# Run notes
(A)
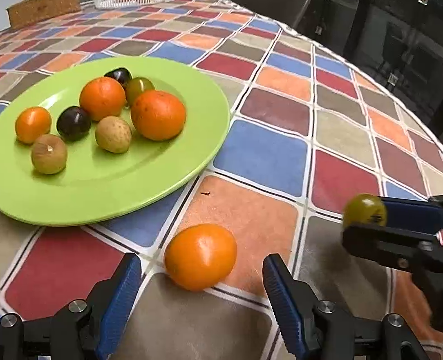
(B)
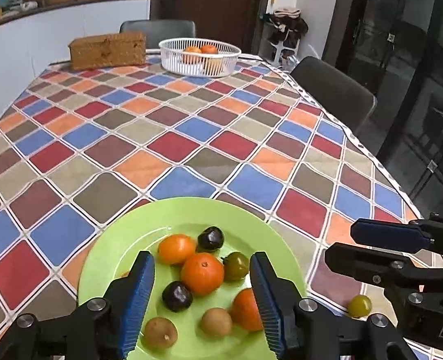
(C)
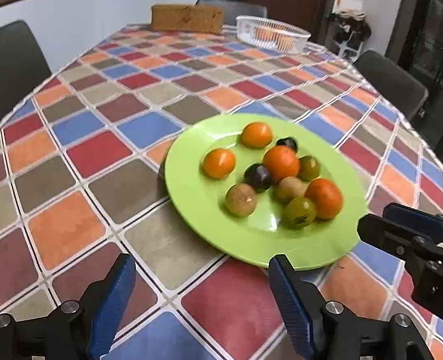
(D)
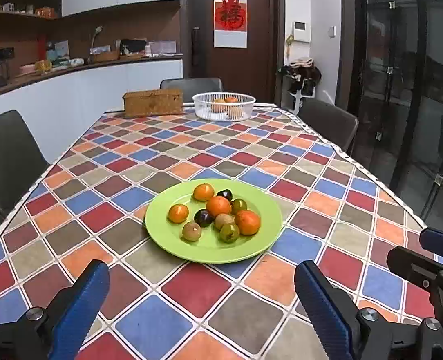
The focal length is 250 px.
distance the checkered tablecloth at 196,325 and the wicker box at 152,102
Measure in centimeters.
93.8 centimeters
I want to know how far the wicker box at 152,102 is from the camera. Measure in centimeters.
100.2 centimeters
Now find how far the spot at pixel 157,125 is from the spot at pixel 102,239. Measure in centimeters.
62.6 centimeters
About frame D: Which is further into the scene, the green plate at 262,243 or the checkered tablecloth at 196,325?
the green plate
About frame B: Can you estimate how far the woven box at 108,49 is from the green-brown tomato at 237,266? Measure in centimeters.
75.7 centimeters
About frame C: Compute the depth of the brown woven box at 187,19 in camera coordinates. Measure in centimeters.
74.5 centimeters
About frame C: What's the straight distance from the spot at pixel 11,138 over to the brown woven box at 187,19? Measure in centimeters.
71.2 centimeters
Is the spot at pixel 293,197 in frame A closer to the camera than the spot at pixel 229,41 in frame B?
yes
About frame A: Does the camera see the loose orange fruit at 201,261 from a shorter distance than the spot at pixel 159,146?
yes
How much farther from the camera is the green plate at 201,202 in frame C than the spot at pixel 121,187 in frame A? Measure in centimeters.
8.2 centimeters
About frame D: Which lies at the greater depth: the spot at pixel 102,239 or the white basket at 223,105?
the white basket at 223,105
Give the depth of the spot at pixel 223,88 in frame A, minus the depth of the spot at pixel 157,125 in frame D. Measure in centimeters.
-64.4 centimeters
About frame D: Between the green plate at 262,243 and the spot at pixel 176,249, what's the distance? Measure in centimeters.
12.2 centimeters
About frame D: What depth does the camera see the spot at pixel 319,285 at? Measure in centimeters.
9.2 centimeters
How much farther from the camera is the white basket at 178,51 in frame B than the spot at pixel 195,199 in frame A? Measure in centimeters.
48.4 centimeters
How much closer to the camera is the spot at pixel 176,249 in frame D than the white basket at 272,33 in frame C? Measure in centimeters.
33.1 centimeters
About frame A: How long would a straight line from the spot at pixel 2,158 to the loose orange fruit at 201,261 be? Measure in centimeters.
17.6 centimeters
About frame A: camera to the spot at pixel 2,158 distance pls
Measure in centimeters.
14.2 centimeters
